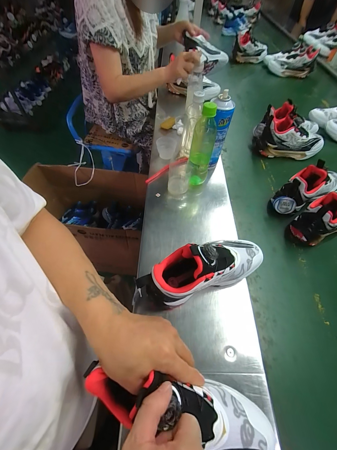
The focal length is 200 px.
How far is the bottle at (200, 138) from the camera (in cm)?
50.5
